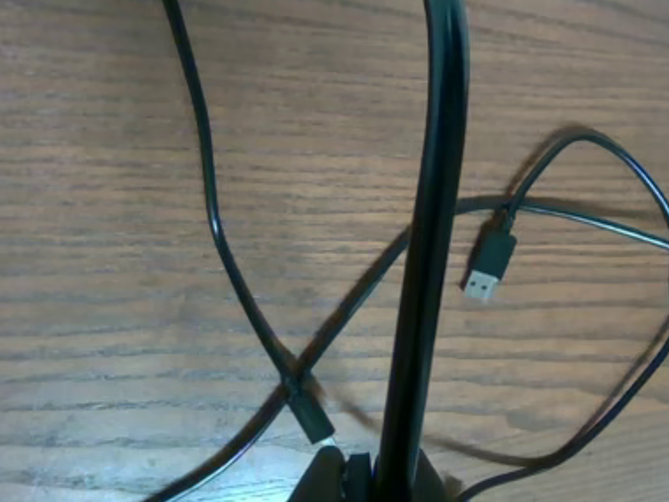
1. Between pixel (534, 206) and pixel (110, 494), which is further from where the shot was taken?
pixel (534, 206)
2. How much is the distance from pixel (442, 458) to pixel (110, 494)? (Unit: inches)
5.7 in
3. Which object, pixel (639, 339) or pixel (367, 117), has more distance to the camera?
pixel (639, 339)
